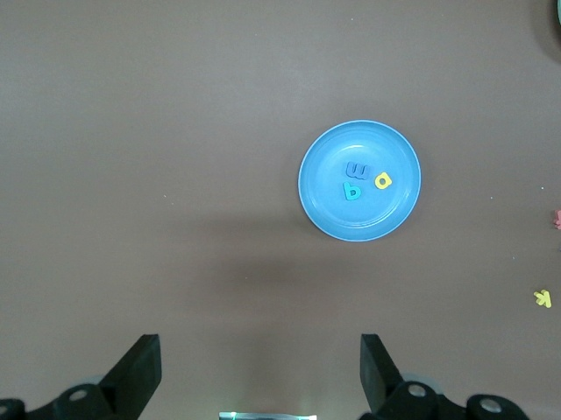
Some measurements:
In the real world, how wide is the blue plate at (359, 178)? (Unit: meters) 0.19
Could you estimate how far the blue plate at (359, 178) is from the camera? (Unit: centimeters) 56
